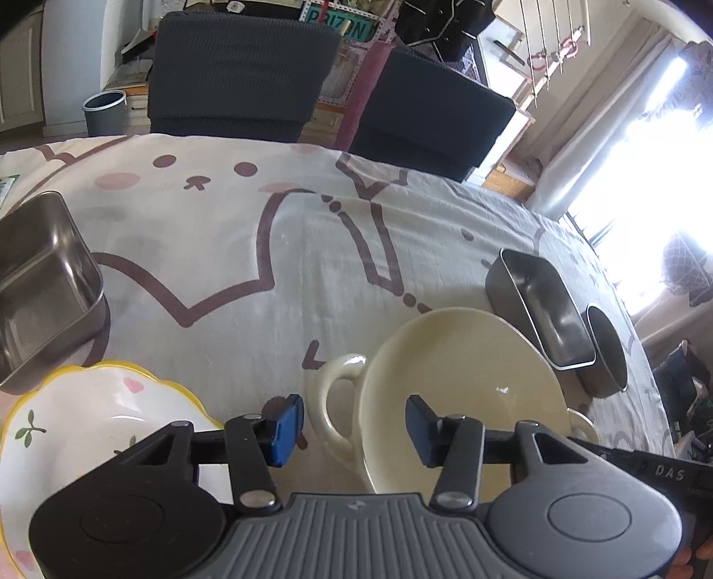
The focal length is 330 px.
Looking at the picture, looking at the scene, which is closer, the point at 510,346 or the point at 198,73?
the point at 510,346

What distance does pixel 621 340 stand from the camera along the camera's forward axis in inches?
17.23

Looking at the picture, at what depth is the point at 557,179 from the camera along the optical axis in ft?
7.024

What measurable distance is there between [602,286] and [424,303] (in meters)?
0.460

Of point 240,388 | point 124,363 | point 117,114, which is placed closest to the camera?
point 124,363

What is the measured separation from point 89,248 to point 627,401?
25.93 inches

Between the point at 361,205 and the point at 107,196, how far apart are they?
0.257m

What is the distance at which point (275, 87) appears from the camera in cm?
57.7

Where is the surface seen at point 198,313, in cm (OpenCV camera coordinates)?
(-10.9, -0.8, 21.4)

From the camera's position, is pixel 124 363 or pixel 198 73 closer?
pixel 124 363

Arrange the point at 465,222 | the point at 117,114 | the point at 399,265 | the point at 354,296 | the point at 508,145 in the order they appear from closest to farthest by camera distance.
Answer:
the point at 354,296, the point at 399,265, the point at 465,222, the point at 117,114, the point at 508,145

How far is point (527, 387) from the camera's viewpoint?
21.3 centimetres

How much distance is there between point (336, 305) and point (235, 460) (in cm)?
19.3

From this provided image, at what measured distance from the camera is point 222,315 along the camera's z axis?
220 mm

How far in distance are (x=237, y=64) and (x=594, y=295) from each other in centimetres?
81.4

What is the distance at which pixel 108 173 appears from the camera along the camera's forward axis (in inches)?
9.45

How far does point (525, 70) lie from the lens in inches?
54.68

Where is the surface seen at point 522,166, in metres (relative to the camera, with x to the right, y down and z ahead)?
(1.430, -1.363, 2.369)

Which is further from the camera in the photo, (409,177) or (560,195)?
(560,195)

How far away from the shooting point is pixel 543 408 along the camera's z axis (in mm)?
207

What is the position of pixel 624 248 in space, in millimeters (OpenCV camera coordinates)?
(2136, -613, 1947)

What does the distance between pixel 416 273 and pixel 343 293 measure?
85mm

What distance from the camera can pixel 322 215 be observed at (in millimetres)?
305
